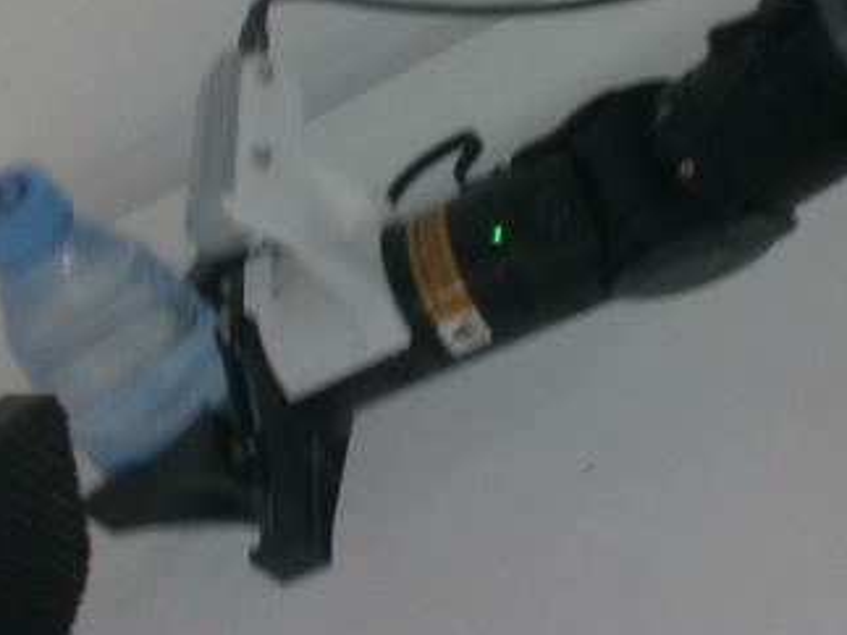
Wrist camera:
The maximum extent of the bottle is roughly 10.3 cm.
Along the camera's viewing axis, the bottle is 37.3 cm out.
